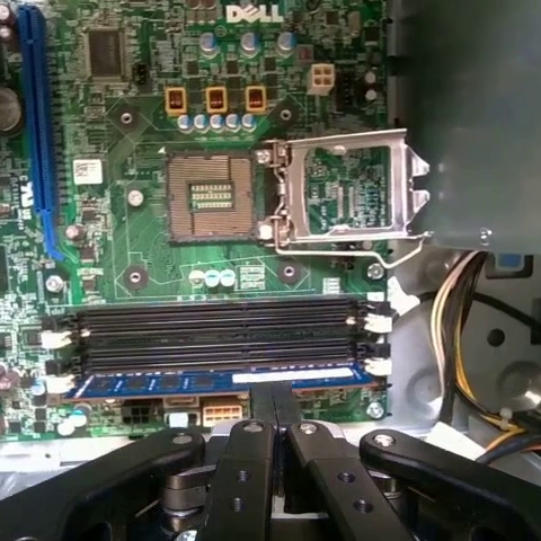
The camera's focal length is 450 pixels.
Printing this photo line by line beginning at the top, would the open CPU socket start printing later than the ram?
No.

To push the green motherboard seen at (147, 247) off the nearer of the photo's left and right edges, which side of it do I poke, right or left?
Right.

Would the ram have a bigger row number than the open CPU socket in an image array where row 0 is the top?
Yes.

Suppose the green motherboard seen at (147, 247) gets bumped leftward in the photo. Does that move it toward the centre?
No.

